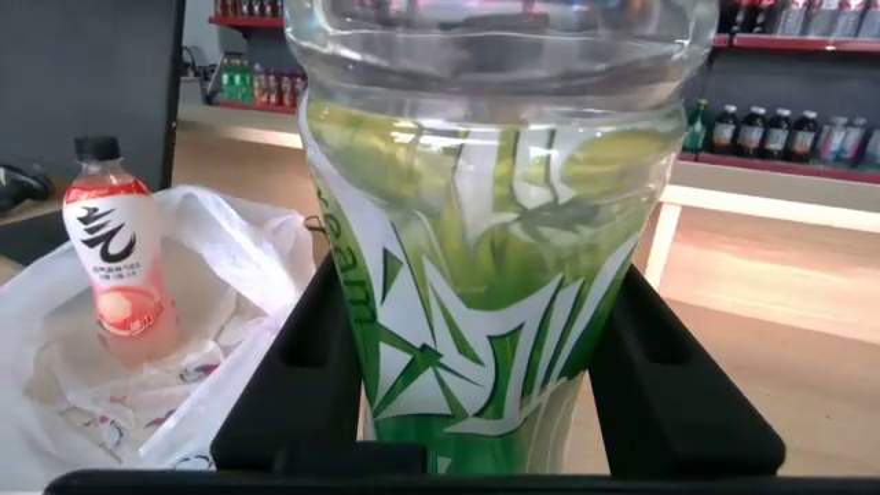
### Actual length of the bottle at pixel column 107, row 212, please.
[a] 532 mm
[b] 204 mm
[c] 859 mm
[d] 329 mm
b

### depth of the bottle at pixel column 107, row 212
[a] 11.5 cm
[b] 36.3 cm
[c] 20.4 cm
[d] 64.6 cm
b

